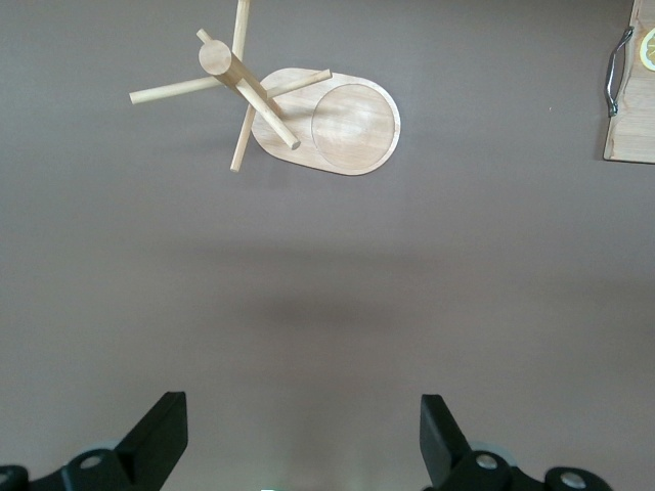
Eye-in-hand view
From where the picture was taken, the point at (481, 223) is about 23.5 inches away.
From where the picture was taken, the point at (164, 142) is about 22.5 inches away.
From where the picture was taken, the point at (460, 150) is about 22.6 inches away.
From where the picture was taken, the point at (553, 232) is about 23.7 inches away.
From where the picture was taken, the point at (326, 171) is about 22.7 inches away.
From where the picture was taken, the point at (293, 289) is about 24.4 inches away.
